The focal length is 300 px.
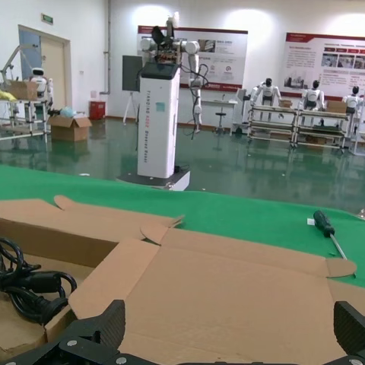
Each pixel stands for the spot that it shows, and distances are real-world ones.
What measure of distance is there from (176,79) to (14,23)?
14.306 ft

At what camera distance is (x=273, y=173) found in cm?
401.2

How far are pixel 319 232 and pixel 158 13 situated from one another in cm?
690.2

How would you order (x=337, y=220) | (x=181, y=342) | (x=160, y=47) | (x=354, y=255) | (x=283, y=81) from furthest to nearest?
(x=283, y=81) > (x=160, y=47) > (x=337, y=220) > (x=354, y=255) > (x=181, y=342)

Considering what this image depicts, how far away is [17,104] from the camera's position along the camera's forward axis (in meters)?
5.08

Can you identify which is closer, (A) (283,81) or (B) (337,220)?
(B) (337,220)

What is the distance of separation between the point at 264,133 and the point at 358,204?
327.1cm

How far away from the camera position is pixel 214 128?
21.840 ft

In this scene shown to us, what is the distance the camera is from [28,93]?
477.0cm

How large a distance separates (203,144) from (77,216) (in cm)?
500.5

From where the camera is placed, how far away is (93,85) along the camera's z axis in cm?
696.0

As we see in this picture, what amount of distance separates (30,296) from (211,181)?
129.16 inches

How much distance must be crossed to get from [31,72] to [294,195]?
4.99m

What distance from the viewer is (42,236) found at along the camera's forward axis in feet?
1.61

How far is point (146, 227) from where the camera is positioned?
1.802ft

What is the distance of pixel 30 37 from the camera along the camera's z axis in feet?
18.22

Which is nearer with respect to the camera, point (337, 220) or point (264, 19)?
point (337, 220)

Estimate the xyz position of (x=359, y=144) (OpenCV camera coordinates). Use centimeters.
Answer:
(350.4, -74.8, 561.7)

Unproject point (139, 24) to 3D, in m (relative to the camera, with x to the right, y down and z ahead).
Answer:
(-0.924, -3.423, 6.535)

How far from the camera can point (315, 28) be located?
5702 millimetres

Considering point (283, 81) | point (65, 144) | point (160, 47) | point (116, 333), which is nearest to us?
point (116, 333)

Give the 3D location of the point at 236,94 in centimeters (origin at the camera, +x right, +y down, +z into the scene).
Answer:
(117.0, -188.4, 632.6)
